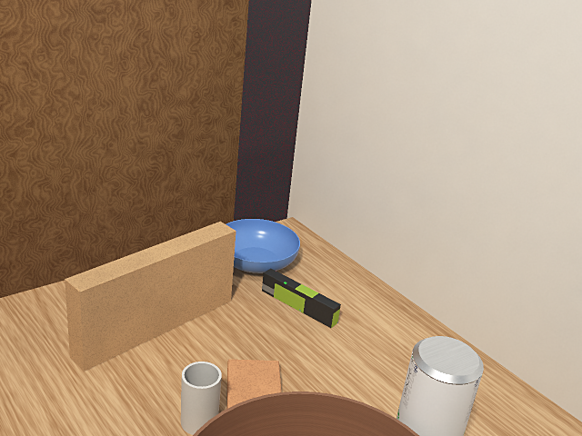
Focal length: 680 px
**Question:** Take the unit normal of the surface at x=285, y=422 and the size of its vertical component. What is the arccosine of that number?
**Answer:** ~86°

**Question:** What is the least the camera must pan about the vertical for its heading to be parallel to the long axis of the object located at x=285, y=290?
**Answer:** ~56°

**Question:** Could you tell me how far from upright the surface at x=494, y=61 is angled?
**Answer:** ~0°

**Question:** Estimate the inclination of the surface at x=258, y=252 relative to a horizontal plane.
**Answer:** ~0°

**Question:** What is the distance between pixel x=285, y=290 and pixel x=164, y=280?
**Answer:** ~5.9 in

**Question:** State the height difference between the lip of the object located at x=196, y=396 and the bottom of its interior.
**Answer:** ~1.9 in

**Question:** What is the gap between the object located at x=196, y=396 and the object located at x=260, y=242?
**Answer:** ~8.1 in

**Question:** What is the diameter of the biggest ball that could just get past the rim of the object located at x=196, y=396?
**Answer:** ~1.1 in

